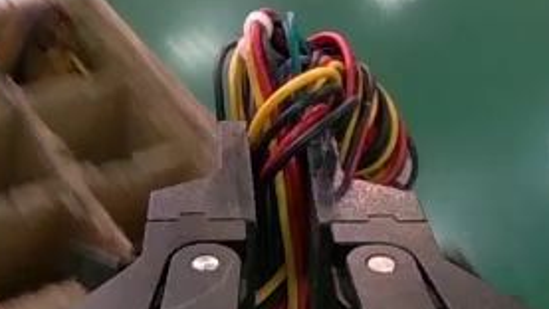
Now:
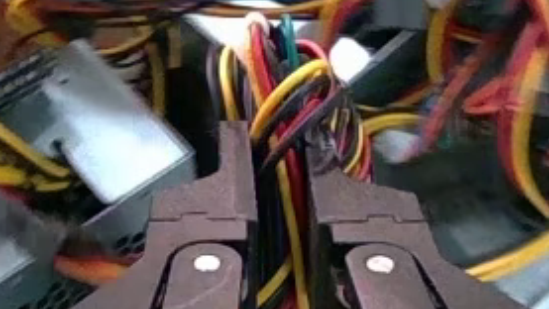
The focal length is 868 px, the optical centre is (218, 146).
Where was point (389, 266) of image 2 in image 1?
on the gripper
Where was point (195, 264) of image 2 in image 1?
on the gripper
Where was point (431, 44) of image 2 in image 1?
out of view
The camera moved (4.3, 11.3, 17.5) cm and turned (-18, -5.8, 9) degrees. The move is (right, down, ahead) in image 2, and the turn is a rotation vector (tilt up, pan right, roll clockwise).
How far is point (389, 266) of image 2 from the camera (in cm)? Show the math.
Match in image 1: it moves with the camera, so can't triangulate
Depth by eye ~ 11.5 cm
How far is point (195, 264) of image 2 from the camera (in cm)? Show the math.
Match in image 1: it moves with the camera, so can't triangulate
Depth by eye ~ 11.6 cm
